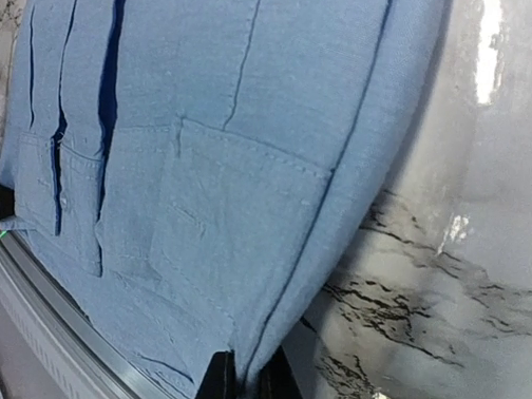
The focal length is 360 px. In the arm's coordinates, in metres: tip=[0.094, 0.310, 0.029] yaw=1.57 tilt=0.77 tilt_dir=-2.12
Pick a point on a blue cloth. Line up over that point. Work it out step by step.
Blue cloth: pixel (255, 69)
Where the gripper would land: (273, 339)
Offset right in the image: about 0.001 m
Offset up in the image: about 0.081 m
Image right, in the arm's axes = (cos(yaw), sin(yaw)) = (cos(1.57), sin(1.57)) = (0.001, 1.000)
Image up, in the arm's axes = (-sin(yaw), cos(yaw)) = (-1.000, 0.001)
Move = offset right * image right + offset up * image up = 0.001 * (0.001, 1.000) + 0.081 * (-1.000, 0.001) = (-0.081, 0.001) m
Goal = tip + move = (0.094, 0.310) + (-0.081, 0.001) = (0.013, 0.311) m
Length of the move = sqrt((-0.081)^2 + 0.001^2) = 0.081 m
Lined up to begin with (within 0.02 m)? 0.081 >= 0.02, so no
